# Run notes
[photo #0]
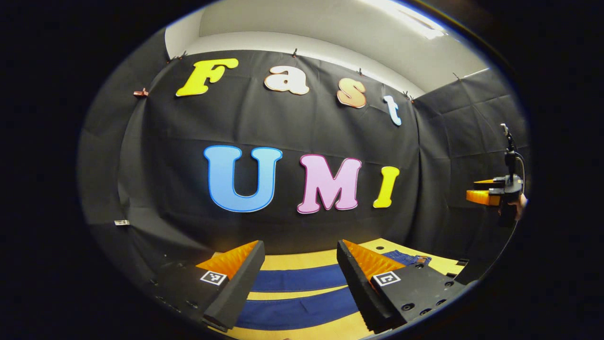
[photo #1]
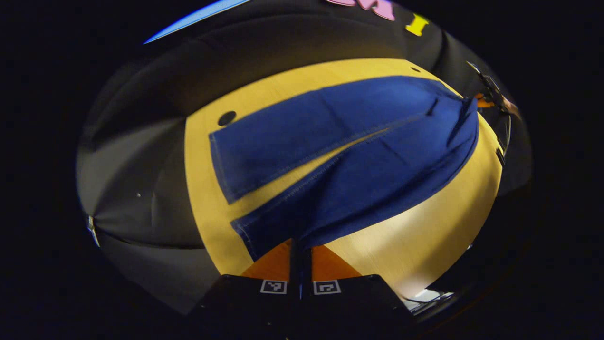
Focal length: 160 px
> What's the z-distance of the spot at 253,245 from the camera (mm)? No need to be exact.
around 207 mm
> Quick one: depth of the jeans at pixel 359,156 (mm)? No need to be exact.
around 253 mm
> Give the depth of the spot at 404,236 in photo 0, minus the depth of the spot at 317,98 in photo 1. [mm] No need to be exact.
617 mm
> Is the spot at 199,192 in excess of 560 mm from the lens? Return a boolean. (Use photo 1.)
false
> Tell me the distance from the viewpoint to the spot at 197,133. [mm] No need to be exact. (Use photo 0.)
around 565 mm
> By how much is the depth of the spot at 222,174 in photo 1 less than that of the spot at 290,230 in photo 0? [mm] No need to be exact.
435 mm
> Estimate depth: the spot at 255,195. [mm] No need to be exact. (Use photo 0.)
around 638 mm
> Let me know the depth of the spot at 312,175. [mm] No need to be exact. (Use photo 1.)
around 248 mm
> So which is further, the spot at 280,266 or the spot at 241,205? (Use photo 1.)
the spot at 241,205
